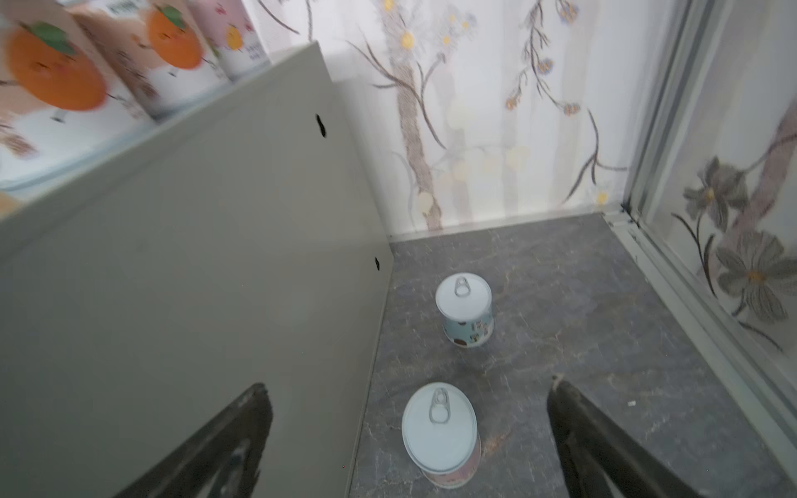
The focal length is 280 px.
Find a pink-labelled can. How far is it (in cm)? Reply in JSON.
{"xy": [438, 421], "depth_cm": 28.5}
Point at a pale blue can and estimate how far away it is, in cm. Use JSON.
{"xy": [463, 298], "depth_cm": 38.3}
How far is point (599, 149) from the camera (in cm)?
50.6
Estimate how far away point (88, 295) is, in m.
0.118
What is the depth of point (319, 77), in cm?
32.9
